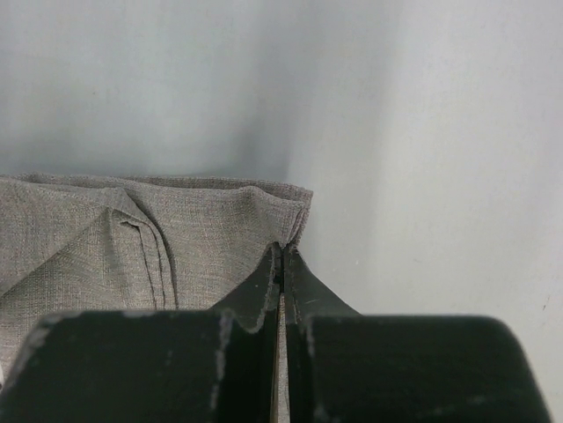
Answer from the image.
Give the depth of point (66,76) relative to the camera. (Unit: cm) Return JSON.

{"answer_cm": 16.9}

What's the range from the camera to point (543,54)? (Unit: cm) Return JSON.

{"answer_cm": 18.0}

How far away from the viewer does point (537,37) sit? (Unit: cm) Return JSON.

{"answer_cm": 17.8}

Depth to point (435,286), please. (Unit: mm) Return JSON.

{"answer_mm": 196}

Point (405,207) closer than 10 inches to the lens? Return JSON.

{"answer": true}

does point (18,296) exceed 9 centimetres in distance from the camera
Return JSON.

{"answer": true}

